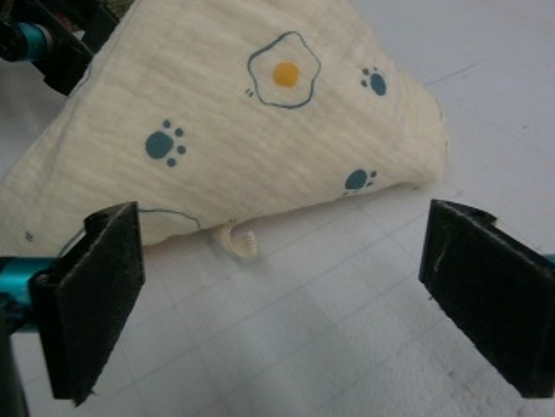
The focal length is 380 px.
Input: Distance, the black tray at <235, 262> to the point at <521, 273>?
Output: Black tray not found.
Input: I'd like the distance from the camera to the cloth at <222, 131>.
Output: 14.2 cm.
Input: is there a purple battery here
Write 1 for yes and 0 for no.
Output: 0
